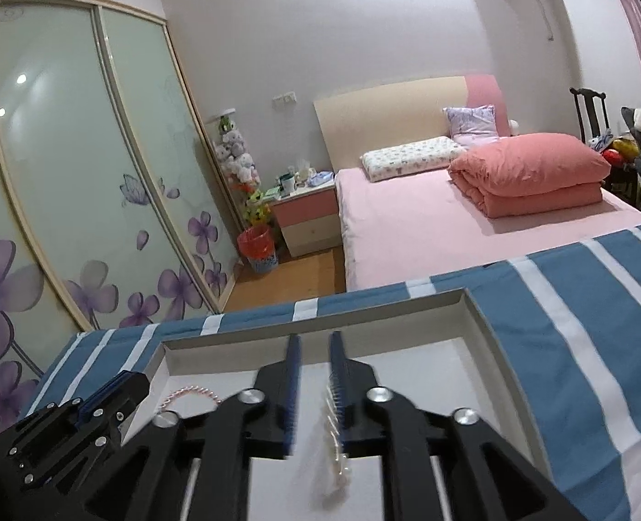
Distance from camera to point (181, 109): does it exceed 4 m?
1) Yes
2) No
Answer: 2
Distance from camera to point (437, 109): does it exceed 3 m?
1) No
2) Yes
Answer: 1
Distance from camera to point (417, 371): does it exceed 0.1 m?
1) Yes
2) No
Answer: 1
